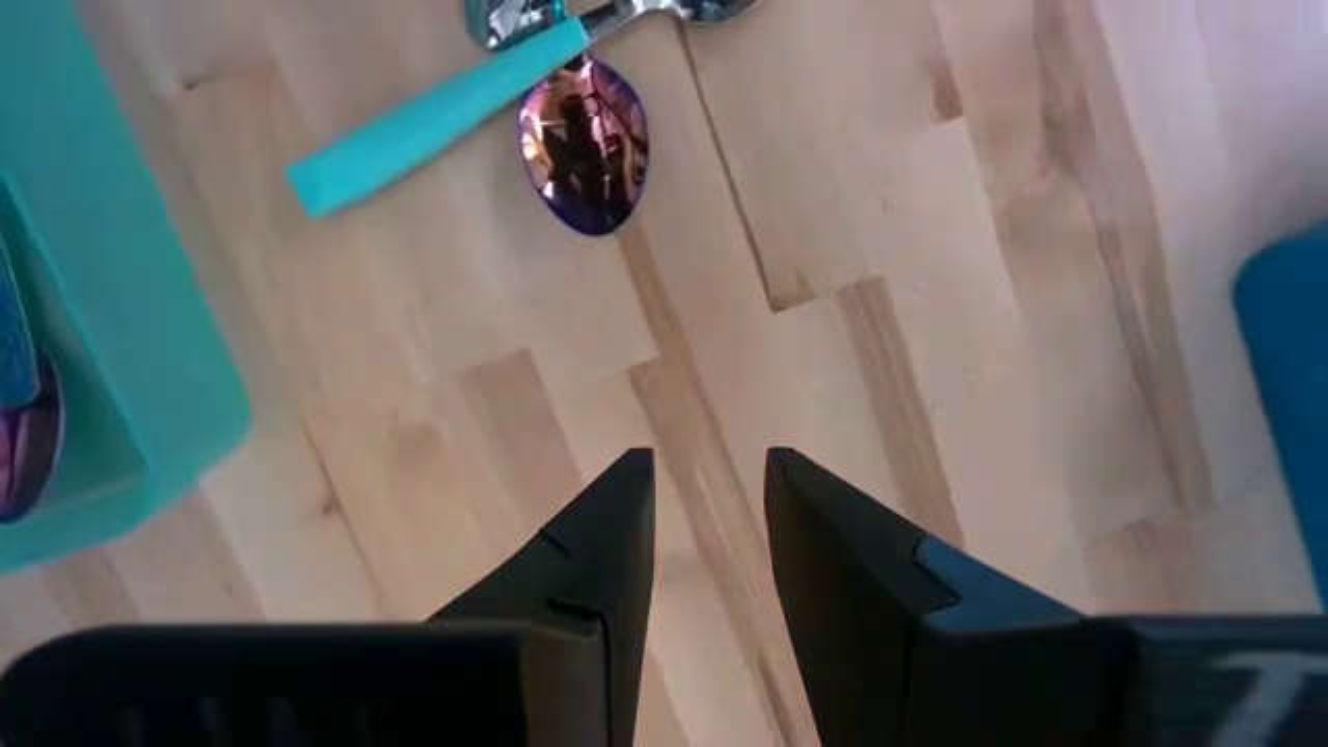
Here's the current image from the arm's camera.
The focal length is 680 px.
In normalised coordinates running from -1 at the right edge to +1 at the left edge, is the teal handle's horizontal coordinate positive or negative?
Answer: positive
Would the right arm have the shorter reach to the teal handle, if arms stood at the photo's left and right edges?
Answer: no
